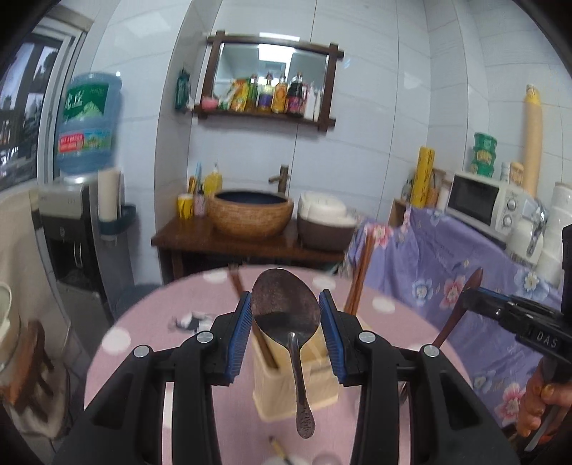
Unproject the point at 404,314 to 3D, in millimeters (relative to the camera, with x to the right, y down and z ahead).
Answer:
(329, 207, 522)

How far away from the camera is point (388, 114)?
1094mm

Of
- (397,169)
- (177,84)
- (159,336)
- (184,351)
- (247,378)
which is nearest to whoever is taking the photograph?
(184,351)

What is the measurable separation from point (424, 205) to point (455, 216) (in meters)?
0.244

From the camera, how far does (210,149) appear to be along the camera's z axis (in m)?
1.088

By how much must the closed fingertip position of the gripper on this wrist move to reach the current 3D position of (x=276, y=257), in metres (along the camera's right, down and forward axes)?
(-0.037, 0.032, 0.712)

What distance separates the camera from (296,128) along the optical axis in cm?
109.8

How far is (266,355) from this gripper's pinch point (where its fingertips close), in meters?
0.114

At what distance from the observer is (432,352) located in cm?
6.0

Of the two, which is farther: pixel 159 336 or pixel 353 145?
pixel 353 145

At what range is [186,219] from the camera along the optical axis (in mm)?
1018

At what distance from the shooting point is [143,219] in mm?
792

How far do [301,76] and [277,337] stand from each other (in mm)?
1221

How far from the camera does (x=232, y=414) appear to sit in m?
0.245

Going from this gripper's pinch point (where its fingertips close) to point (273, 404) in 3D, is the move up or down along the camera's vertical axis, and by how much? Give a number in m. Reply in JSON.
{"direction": "down", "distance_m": 0.174}

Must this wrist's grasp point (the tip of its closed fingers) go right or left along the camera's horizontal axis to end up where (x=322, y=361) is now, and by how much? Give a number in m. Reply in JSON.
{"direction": "right", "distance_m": 0.038}

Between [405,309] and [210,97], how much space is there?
1.286 metres

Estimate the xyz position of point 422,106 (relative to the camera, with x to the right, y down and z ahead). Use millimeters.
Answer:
(922, -908, 1069)

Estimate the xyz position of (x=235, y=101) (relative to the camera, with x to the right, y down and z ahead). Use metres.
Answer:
(-0.258, -0.703, 0.930)

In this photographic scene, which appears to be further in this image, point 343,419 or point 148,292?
point 148,292

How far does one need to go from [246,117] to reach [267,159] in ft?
0.894

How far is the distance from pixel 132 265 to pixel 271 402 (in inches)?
38.43

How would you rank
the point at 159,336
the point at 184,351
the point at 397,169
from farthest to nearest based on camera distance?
1. the point at 397,169
2. the point at 159,336
3. the point at 184,351

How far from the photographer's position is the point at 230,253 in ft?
2.670

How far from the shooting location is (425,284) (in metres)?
0.906

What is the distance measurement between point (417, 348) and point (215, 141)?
1250 millimetres

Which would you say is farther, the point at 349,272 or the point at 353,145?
the point at 353,145
